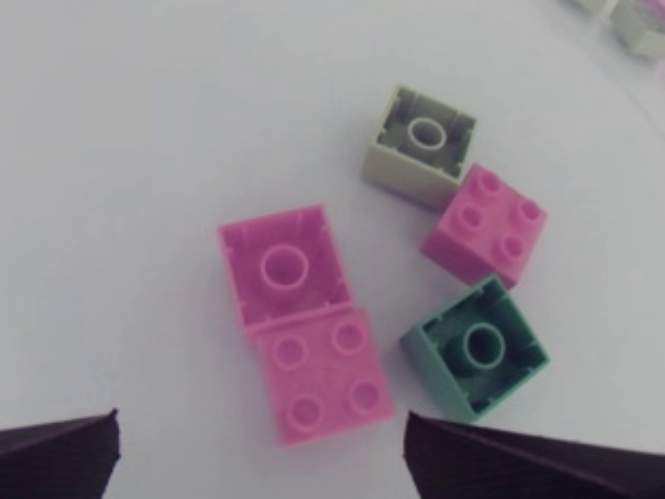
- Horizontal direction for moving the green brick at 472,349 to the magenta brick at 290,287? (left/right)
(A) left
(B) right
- A
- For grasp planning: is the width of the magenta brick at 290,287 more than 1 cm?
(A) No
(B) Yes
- B
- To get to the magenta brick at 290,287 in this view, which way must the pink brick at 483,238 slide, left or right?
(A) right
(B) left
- B
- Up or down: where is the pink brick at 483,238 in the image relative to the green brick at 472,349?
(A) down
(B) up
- B
